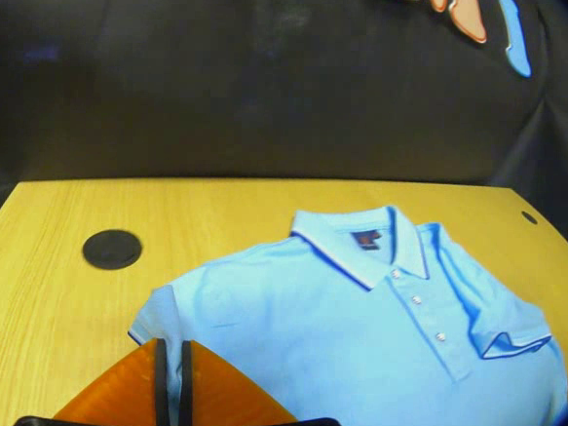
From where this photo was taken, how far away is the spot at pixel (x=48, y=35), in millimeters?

183 mm.

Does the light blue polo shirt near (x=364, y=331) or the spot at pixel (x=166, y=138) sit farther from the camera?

The spot at pixel (x=166, y=138).

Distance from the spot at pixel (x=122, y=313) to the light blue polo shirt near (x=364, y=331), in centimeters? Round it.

19 cm.

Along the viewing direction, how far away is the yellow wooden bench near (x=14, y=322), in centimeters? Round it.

15 cm.

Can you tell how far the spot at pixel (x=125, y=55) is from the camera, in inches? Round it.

9 in.

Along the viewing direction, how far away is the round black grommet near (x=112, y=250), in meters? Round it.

0.23 m.

